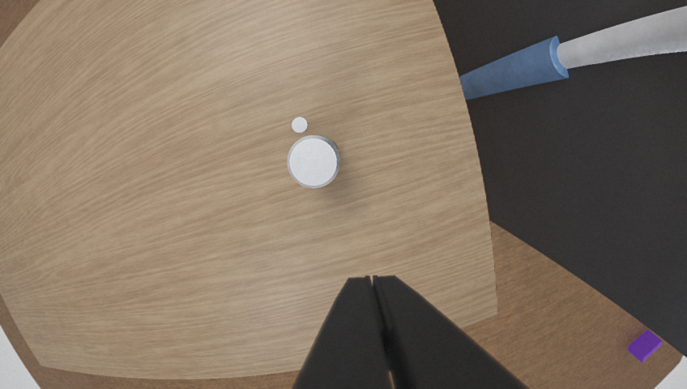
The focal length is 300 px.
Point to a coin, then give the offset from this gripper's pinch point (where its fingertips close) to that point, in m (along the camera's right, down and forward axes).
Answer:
(299, 125), offset (-0.081, -0.147, 0.365)

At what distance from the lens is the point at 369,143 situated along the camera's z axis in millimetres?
474

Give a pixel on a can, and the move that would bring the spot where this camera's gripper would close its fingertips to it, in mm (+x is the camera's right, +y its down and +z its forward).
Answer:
(313,160), offset (-46, -76, 257)

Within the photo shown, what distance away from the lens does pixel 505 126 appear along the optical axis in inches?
29.42

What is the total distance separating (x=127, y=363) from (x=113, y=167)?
1.831 feet

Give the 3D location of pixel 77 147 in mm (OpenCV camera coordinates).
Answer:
(-589, -103, 461)

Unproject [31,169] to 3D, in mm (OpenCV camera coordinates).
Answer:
(-827, -65, 465)

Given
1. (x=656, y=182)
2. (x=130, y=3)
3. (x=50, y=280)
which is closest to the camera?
(x=656, y=182)

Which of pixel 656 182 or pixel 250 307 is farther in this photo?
pixel 250 307

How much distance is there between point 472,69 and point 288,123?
677mm

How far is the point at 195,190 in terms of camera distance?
485 mm

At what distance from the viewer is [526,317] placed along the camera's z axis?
56.44 inches

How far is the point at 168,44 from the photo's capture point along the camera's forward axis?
0.430 metres

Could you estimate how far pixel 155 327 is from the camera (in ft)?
1.797

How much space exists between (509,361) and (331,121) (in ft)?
6.379

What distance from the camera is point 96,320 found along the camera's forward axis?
550 millimetres

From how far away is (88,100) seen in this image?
442mm

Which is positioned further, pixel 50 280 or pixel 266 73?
pixel 50 280

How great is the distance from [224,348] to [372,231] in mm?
422
